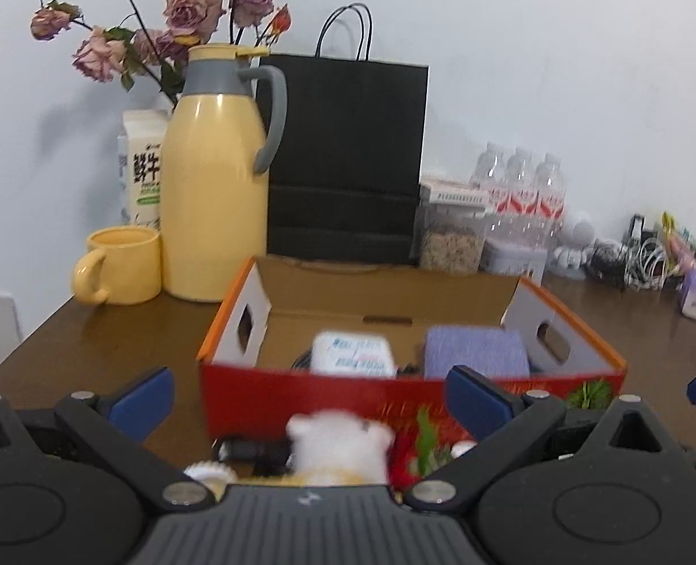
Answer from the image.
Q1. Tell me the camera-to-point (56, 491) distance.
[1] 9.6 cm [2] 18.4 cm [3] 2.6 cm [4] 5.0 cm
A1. 4

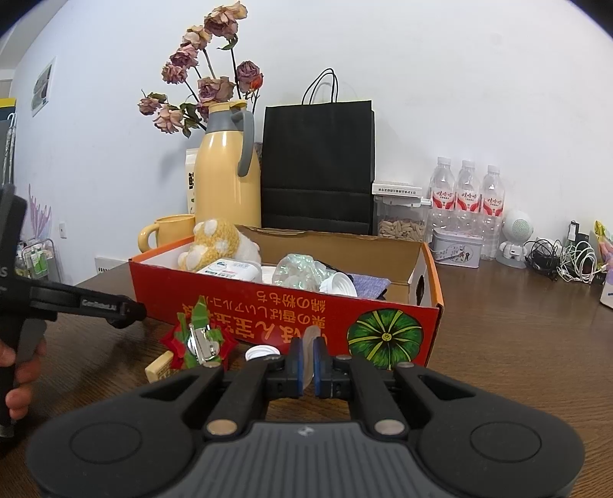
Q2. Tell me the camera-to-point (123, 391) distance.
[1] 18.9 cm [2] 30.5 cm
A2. 1

